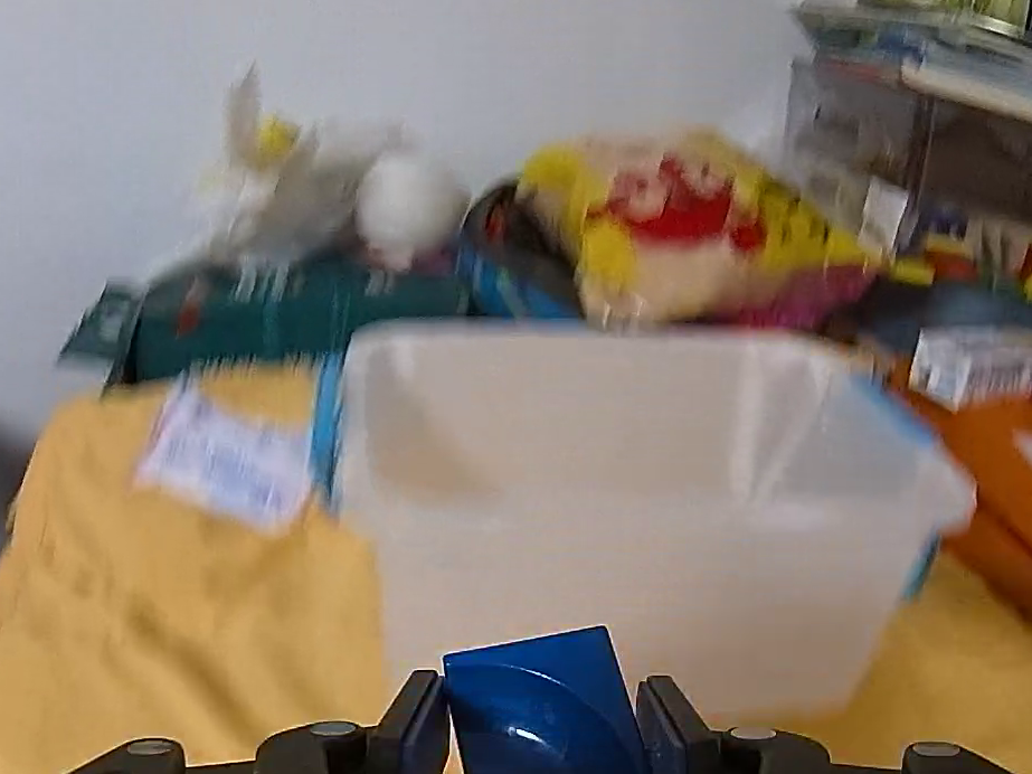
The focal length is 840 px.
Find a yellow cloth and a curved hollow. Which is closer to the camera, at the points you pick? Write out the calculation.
Yellow cloth: pixel (151, 606), depth ≈ 41.4 cm
Curved hollow: pixel (543, 745), depth ≈ 13.5 cm
Depths: 13.5 < 41.4
Answer: curved hollow
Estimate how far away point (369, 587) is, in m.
0.46
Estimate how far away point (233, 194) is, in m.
0.57
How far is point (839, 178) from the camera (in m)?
0.68
